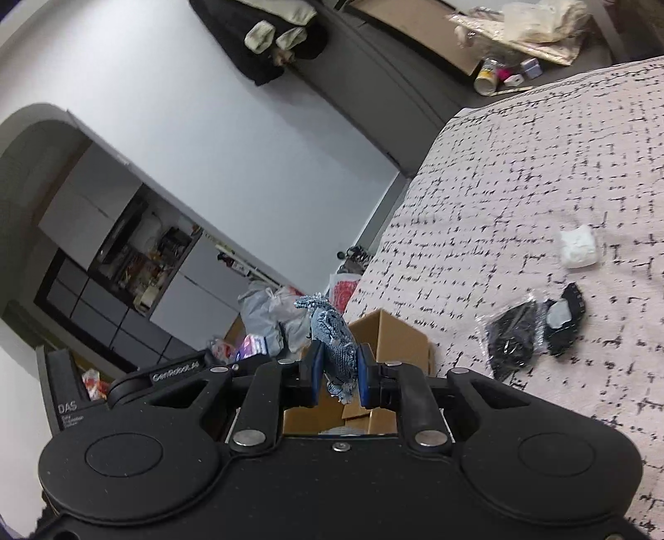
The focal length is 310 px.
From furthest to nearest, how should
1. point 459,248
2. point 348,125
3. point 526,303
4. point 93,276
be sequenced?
point 93,276
point 348,125
point 459,248
point 526,303

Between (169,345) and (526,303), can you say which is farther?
(169,345)

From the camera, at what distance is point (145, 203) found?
238.3 cm

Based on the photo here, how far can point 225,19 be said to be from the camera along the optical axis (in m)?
0.918

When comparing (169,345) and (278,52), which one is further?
(169,345)

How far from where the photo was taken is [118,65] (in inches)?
36.63

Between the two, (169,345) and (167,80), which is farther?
(169,345)

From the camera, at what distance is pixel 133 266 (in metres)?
2.407

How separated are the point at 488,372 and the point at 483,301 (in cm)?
8.6

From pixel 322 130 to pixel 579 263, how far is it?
151.4 centimetres

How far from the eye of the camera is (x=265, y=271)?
156.3cm

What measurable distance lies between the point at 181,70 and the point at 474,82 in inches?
50.78

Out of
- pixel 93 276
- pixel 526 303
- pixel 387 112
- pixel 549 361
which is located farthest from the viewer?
pixel 93 276

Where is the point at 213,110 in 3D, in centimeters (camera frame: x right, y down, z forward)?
(-59.9, -76.6, 122.3)

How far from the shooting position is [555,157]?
1.104 feet

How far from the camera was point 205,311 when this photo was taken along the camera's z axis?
93.86 inches

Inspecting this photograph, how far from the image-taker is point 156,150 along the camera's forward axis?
1.122m

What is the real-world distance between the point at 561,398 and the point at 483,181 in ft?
1.185

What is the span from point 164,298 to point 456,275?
2.423 meters

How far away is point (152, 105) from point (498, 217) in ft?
4.781

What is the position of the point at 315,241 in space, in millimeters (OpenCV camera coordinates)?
(-129, -159, 1528)

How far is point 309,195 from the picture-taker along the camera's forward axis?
1499 mm

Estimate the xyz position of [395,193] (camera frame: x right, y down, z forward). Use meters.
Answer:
(0.314, -0.463, 1.728)
